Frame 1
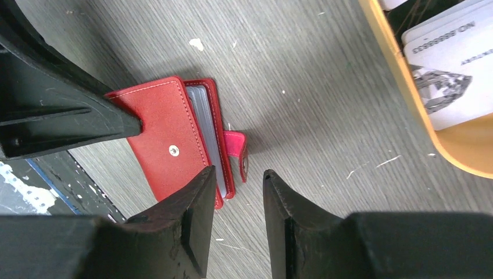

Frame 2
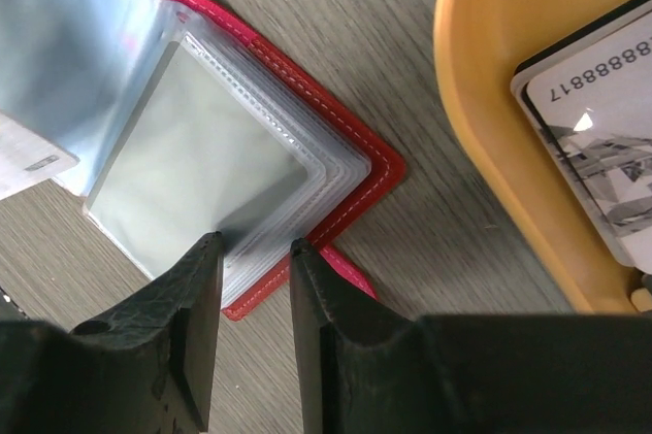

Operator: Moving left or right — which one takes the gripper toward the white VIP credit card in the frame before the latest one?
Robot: Right
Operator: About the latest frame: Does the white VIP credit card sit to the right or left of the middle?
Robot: Right
